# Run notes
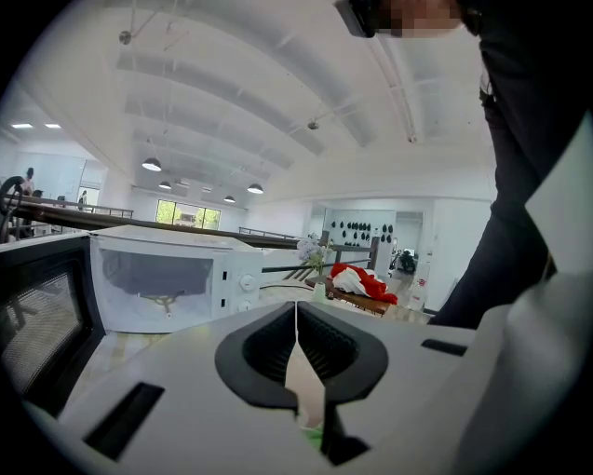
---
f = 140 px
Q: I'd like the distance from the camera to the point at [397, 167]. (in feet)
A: 8.1
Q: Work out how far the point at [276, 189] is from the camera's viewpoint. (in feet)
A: 17.0
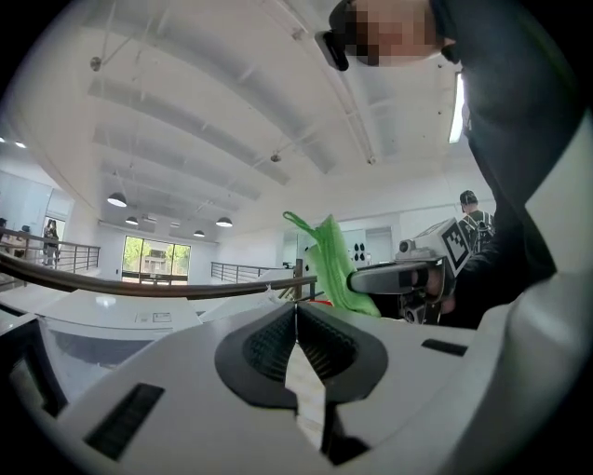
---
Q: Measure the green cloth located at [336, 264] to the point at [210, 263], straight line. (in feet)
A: 23.5
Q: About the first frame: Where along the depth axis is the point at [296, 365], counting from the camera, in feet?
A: 0.9
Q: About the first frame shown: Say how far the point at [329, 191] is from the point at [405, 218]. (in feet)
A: 8.7
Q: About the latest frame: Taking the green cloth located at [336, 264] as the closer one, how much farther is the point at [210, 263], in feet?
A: 18.9
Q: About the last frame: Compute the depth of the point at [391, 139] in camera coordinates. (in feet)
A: 7.1
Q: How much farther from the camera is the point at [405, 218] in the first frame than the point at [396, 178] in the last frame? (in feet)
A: 4.3
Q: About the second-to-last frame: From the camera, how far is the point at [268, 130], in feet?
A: 10.0
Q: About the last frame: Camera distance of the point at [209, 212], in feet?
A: 16.8
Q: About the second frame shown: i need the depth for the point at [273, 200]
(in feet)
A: 14.6
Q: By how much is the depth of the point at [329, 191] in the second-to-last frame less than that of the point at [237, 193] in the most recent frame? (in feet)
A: 2.2
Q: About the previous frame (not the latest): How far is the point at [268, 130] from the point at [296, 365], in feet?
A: 13.7
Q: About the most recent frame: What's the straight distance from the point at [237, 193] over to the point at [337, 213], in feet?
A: 10.5
